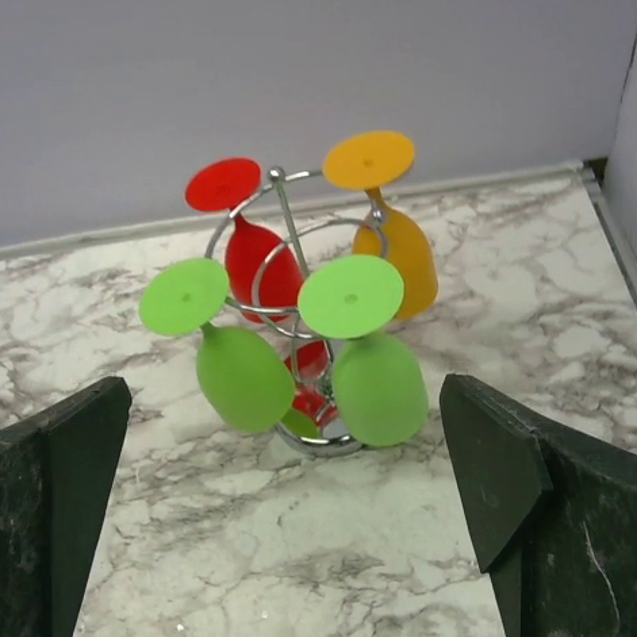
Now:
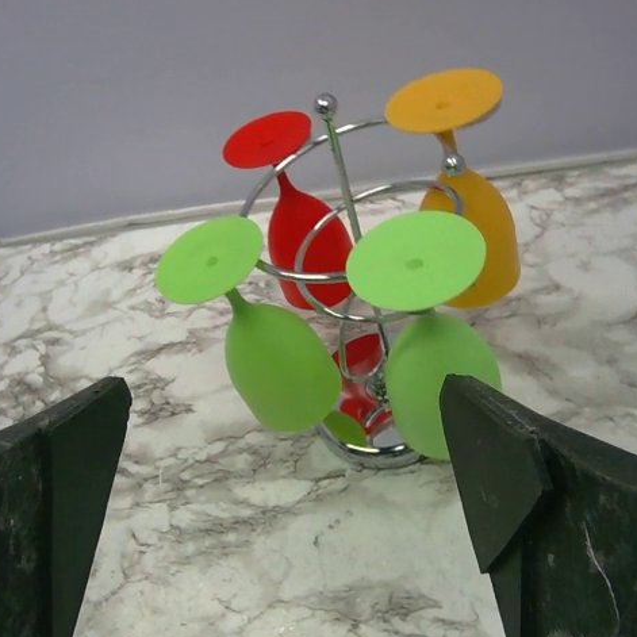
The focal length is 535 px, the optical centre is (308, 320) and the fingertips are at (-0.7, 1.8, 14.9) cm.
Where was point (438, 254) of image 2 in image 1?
[368, 291]
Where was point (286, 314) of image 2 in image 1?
[246, 333]
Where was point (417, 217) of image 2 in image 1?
[351, 260]
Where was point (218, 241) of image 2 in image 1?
[189, 279]
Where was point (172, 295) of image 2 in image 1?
[155, 327]
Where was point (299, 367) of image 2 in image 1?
[261, 379]
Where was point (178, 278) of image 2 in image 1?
[158, 311]
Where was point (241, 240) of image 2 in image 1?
[209, 279]
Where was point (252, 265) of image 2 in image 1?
[221, 302]
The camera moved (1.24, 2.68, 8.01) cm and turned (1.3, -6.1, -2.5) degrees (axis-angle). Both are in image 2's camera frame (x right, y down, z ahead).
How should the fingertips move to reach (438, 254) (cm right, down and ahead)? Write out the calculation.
Match in image 1: (368, 291)
Lens distortion: small
With the camera's turn undone = (368, 291) rotated by (-1.3, 6.1, 2.5) degrees = (427, 307)
Parallax in y = 307 - 254 = 53 px
Pixels from centre = 307 - 320 = -13 px
Depth = (focal length × move down - pixels from centre × move ahead) / parallax = (535 × 2.68 - (-13) × 8.01) / 53 = (1433.8 - (-104.13)) / 53 = 1537.93 / 53 = 29.0 cm
Right of the camera = (x - centre x) × depth / focal length = (438 - 308) × 29.0 / 535 = 7.0 cm
Down from the camera = (y - centre y) × depth / focal length = (254 - 320) × 29.0 / 535 = -3.6 cm
Offset = (right, down, depth) - fingertips = (7.0, -3.6, 29.0) - (-0.7, 1.8, 14.9) = (7.7, -5.4, 14.1) cm
Would the fingertips close on that exact spot? no
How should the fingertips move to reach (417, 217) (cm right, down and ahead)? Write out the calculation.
Match in image 1: (351, 260)
Lens distortion: small
With the camera's turn undone = (351, 260) rotated by (-1.3, 6.1, 2.5) degrees = (411, 275)
Parallax in y = 275 - 217 = 58 px
Pixels from centre = 275 - 320 = -45 px
Depth = (focal length × move down - pixels from centre × move ahead) / parallax = (535 × 2.68 - (-45) × 8.01) / 58 = (1433.8 - (-360.45)) / 58 = 1794.25 / 58 = 30.9 cm
Right of the camera = (x - centre x) × depth / focal length = (417 - 308) × 30.9 / 535 = 6.3 cm
Down from the camera = (y - centre y) × depth / focal length = (217 - 320) × 30.9 / 535 = -5.9 cm
Offset = (right, down, depth) - fingertips = (6.3, -5.9, 30.9) - (-0.7, 1.8, 14.9) = (7.0, -7.7, 16.0) cm
Would the fingertips close on that exact spot? no
